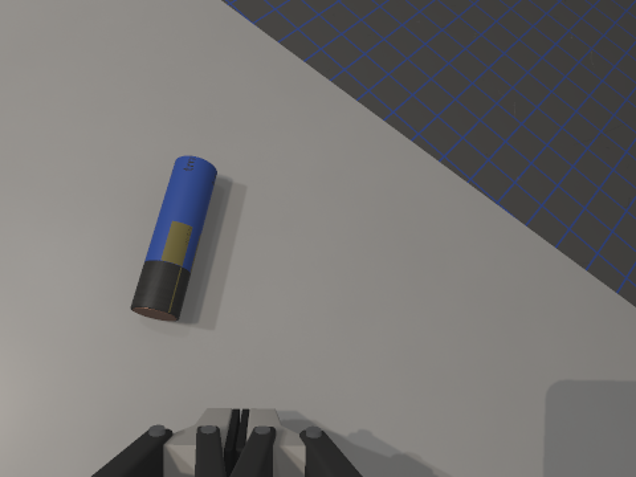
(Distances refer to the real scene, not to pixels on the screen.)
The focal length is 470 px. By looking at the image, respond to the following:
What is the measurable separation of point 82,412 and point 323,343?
9.3 cm

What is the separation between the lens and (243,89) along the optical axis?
228 mm

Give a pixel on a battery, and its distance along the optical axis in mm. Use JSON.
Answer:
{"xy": [175, 240], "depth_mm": 172}

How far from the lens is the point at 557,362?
213mm

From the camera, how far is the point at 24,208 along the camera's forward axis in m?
0.181

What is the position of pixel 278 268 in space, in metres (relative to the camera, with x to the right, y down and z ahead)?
(-0.017, 0.013, 0.198)

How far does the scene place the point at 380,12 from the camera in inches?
10.62

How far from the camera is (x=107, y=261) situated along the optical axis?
0.181 m

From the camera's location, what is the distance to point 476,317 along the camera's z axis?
0.695 feet

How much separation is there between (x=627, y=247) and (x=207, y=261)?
0.680ft

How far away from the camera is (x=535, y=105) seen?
27.0 cm

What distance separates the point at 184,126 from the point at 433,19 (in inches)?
6.39

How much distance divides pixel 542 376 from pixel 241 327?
130 mm

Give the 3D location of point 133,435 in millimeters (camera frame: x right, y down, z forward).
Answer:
(-66, 70, 161)

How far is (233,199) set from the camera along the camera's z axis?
0.205m
